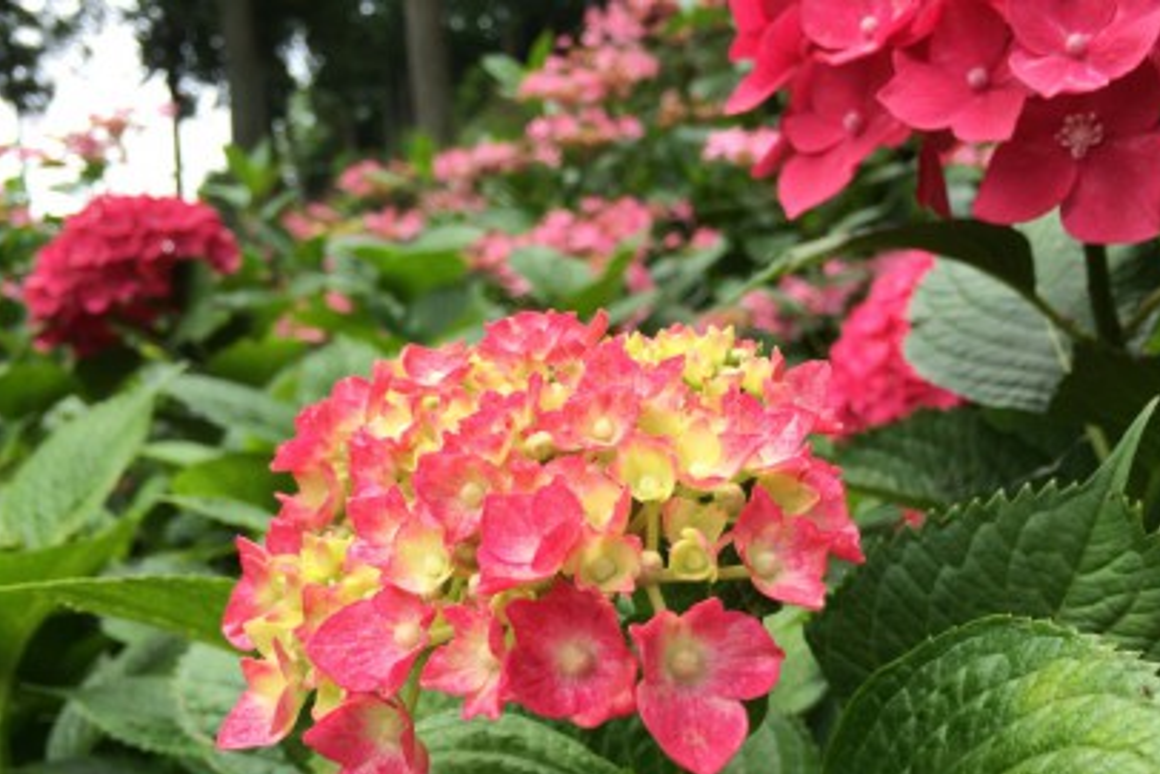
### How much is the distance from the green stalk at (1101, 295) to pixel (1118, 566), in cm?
15.3cm.

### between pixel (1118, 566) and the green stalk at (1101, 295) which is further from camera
The green stalk at (1101, 295).

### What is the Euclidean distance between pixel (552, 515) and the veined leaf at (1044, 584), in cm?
10.4cm.

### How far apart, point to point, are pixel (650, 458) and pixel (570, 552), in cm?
2.7cm.

